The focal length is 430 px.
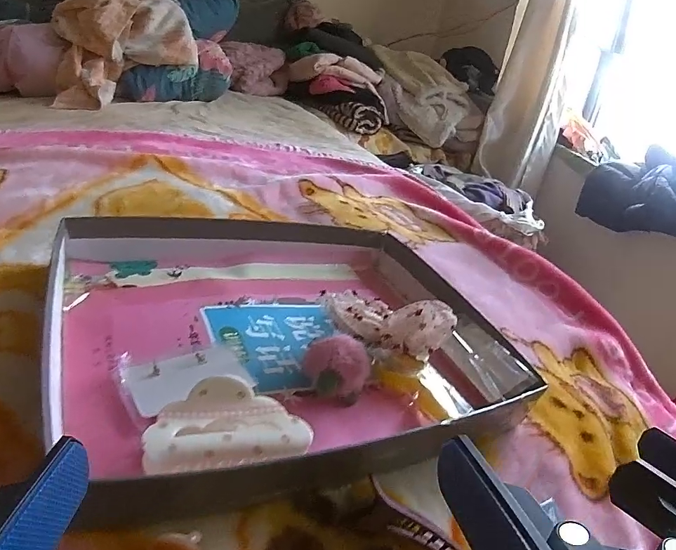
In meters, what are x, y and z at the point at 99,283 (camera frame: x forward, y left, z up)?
(0.276, 0.169, -0.003)

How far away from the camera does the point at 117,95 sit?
3.156 ft

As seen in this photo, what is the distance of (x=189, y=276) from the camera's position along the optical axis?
318mm

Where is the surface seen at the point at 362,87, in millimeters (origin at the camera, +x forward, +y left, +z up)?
(1610, -120, 743)

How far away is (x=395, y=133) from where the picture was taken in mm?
1739

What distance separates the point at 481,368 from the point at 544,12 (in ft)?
6.307

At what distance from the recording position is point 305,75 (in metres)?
1.608

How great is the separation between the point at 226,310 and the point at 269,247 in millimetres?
96

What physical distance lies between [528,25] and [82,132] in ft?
6.113

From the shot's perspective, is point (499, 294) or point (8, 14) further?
point (8, 14)

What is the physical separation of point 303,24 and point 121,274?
187.7 centimetres

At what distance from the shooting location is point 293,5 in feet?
5.873

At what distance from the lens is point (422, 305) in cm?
25.9

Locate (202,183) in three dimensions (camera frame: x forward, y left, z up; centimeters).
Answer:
(51.1, 16.4, 11.6)

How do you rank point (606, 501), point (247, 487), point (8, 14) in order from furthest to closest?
point (8, 14)
point (606, 501)
point (247, 487)

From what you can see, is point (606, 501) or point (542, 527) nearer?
point (542, 527)

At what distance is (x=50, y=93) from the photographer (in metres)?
0.876

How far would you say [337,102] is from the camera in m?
1.600

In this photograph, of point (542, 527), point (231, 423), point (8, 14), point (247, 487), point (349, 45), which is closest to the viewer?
point (542, 527)

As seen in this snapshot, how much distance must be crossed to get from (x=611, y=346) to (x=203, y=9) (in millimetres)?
1342

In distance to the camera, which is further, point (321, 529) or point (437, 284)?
point (437, 284)

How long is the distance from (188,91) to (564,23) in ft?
5.151

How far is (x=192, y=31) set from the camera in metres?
1.110
